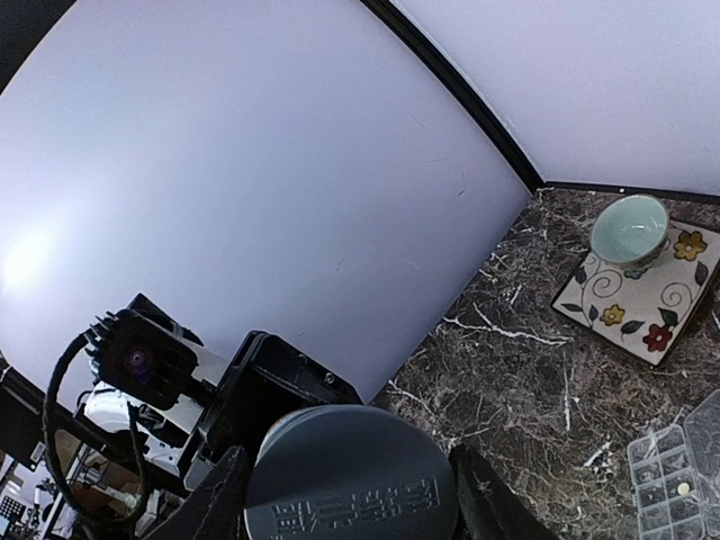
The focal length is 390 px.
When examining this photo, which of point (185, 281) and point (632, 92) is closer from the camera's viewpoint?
point (632, 92)

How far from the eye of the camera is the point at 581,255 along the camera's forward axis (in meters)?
0.543

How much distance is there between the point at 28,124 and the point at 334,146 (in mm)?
573

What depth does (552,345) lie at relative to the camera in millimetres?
488

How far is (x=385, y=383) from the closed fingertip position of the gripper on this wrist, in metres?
0.722

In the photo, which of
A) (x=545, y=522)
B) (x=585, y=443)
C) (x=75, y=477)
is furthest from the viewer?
(x=75, y=477)

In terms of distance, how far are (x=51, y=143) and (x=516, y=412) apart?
856mm

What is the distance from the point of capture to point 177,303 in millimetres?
633

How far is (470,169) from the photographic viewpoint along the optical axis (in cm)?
74.6

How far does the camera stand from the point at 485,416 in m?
0.501

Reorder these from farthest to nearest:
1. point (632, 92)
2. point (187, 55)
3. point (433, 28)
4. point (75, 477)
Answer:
point (75, 477) > point (433, 28) > point (187, 55) > point (632, 92)

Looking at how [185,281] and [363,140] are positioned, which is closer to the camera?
[185,281]

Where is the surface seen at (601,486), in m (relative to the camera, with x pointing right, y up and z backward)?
(0.271, -0.232, -0.308)

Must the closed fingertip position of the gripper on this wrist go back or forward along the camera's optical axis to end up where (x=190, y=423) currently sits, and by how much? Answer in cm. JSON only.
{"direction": "forward", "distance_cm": 10.3}

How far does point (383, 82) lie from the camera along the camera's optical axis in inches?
25.97

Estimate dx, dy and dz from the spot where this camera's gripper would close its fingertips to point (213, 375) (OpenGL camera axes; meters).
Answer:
(-0.077, -0.007, -0.108)

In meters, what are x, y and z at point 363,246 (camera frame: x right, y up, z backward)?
(0.027, 0.044, -0.712)

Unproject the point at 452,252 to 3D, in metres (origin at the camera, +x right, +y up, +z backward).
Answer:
(0.211, 0.038, -0.769)

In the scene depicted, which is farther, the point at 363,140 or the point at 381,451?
the point at 363,140

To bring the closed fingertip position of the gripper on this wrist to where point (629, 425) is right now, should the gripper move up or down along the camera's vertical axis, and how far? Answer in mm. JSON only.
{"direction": "down", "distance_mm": 121}

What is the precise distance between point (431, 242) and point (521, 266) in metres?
0.187

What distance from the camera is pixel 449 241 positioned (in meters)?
0.762

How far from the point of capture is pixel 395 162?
0.697m

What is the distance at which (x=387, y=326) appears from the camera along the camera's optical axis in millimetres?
758

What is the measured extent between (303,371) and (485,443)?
0.401m

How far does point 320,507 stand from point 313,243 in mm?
617

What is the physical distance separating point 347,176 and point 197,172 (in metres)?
0.263
